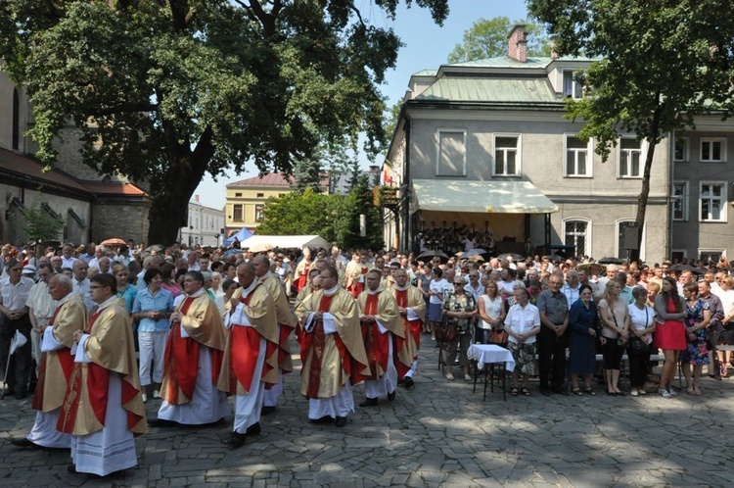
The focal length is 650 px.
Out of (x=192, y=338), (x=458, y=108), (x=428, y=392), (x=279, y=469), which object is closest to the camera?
(x=279, y=469)

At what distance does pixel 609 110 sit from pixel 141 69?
567 inches

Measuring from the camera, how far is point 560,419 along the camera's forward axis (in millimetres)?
8211

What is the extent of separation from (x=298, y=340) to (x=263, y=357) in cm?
117

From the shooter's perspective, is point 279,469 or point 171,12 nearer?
point 279,469

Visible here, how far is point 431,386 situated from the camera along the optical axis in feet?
32.9

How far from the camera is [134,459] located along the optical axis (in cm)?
600

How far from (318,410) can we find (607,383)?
4721 mm

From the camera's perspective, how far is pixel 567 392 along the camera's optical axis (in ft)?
32.1

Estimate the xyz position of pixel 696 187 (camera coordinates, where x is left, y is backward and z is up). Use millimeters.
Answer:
(-16745, -33125, 2861)

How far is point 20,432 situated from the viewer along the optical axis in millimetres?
7211

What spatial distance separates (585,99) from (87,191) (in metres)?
26.2

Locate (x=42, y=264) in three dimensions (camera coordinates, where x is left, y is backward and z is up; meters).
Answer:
(4.39, -8.81, -0.27)

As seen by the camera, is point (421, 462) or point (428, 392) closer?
point (421, 462)

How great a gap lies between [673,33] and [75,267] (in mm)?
15154

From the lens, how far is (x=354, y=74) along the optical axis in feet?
69.8

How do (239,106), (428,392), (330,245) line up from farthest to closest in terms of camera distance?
(330,245) → (239,106) → (428,392)

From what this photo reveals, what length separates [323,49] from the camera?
22.7m

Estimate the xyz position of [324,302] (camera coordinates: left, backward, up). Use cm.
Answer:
(53, -812, -73)

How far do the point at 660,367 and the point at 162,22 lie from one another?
19004 mm

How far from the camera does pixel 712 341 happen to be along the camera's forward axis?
10781 millimetres

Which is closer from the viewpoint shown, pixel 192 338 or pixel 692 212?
pixel 192 338

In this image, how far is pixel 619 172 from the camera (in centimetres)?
2950
